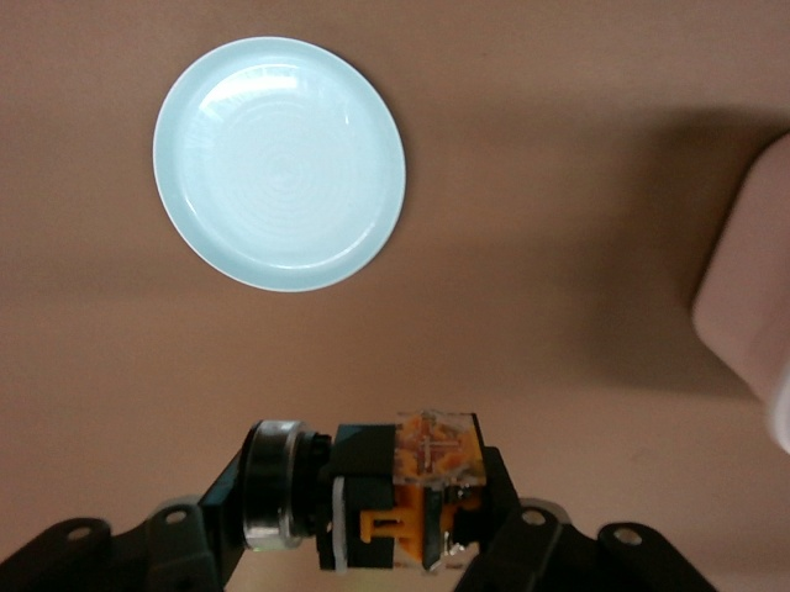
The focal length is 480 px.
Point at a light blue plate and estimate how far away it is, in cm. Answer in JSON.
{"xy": [280, 165], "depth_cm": 36.5}
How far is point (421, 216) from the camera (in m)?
0.390
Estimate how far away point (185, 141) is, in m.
0.352
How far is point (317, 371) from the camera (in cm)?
44.7
